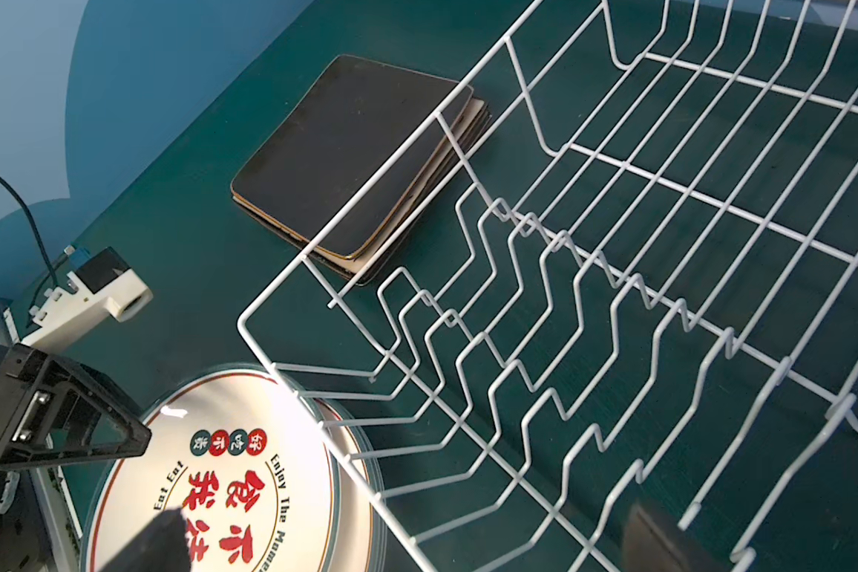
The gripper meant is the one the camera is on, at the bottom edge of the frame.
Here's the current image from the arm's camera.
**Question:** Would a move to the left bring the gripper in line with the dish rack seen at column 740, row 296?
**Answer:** no

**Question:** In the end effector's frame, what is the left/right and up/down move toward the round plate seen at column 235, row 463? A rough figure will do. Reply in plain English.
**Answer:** It's 5 inches left and 9 inches down in the gripper's frame.

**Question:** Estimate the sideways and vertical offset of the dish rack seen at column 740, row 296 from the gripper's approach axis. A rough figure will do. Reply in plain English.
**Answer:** To center the dish rack seen at column 740, row 296 on the tool axis, the gripper moves 9 inches right and 3 inches down.

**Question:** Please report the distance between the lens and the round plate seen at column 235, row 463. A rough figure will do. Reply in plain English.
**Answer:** Depth: 15 inches.

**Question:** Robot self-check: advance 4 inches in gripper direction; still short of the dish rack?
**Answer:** yes

